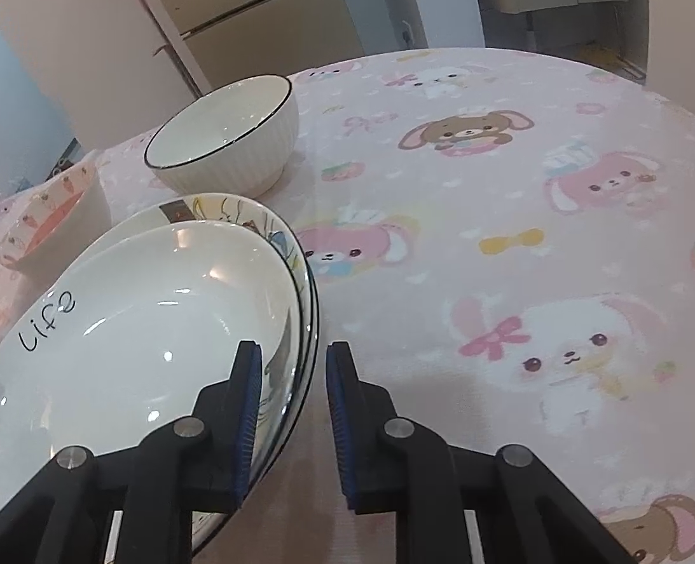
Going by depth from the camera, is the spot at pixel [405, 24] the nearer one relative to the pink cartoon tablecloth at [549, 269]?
No.

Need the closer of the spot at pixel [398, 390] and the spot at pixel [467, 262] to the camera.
The spot at pixel [398, 390].

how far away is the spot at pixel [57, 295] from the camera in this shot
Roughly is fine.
188 millimeters.

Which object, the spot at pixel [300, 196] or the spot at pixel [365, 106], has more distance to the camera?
The spot at pixel [365, 106].

